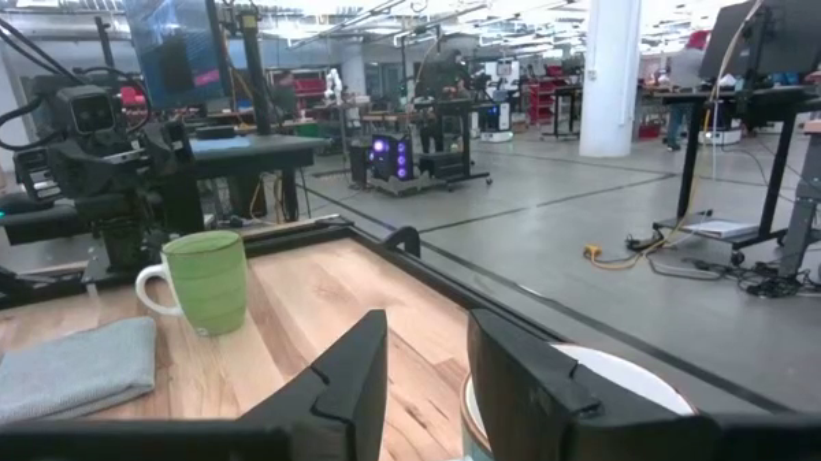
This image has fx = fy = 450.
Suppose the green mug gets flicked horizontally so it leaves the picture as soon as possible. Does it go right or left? left
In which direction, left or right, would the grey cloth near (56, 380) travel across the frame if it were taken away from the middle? left
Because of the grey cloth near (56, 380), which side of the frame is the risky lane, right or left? left
